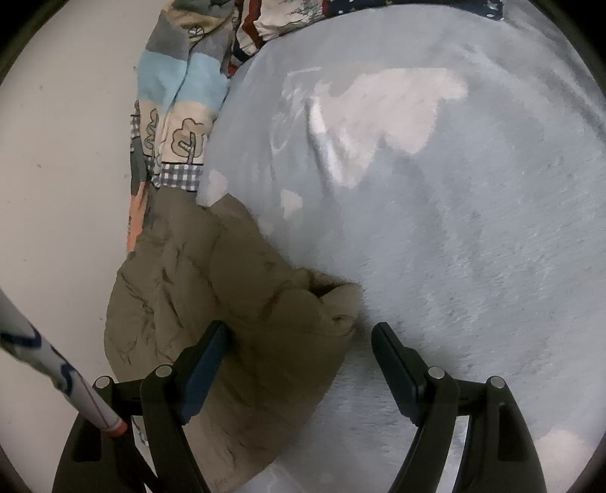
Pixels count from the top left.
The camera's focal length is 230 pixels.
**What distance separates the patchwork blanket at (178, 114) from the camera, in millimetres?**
355 millimetres

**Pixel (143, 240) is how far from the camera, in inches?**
9.8 inches

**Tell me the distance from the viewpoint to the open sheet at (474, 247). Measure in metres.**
0.088 metres

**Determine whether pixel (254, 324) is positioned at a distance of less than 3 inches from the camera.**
no

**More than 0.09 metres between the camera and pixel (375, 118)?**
yes

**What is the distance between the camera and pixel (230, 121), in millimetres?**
357 millimetres

